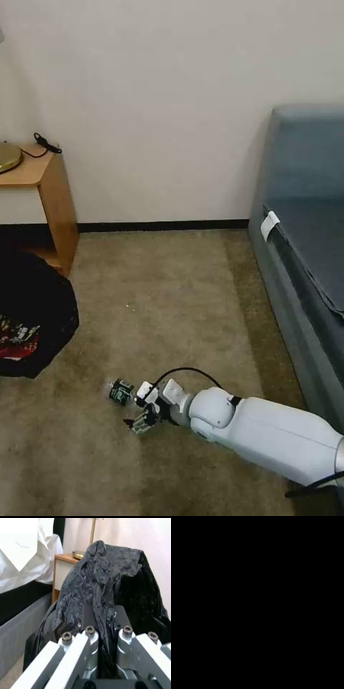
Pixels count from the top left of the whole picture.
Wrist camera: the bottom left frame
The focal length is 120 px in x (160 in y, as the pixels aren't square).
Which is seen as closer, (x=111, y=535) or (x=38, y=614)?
(x=38, y=614)

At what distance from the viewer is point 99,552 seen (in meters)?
0.161

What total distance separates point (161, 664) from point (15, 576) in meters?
0.537

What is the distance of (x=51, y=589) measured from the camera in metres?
0.873

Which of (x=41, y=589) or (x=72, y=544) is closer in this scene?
(x=41, y=589)

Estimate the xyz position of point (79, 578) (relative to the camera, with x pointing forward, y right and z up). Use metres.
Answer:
(0.150, -0.008, 0.025)

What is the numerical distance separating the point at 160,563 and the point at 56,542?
820 millimetres

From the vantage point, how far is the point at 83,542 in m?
0.971

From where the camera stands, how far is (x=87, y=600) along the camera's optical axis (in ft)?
0.441

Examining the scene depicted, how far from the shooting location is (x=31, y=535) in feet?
1.451

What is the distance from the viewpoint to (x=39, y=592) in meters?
0.760

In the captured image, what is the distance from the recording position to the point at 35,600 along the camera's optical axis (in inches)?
29.23

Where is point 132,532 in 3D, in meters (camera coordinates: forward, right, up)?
(0.859, 0.359, 0.405)

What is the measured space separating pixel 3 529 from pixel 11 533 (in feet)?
0.078

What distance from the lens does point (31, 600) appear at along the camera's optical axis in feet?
2.287

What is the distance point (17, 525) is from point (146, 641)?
1.654ft

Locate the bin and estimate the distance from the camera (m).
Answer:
(109, 575), 0.142 m

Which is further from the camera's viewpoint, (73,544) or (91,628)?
(73,544)
